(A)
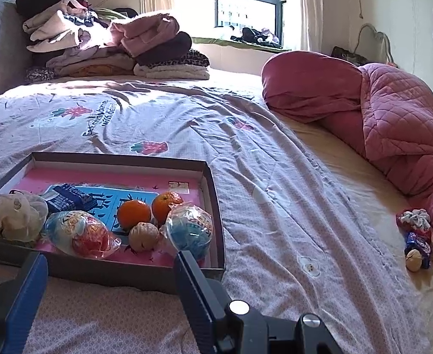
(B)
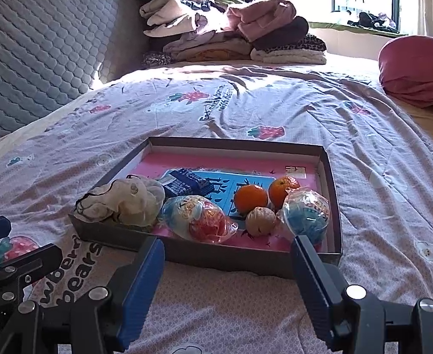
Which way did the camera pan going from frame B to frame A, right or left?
right
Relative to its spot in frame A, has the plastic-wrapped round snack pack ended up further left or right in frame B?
right
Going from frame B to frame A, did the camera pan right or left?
right
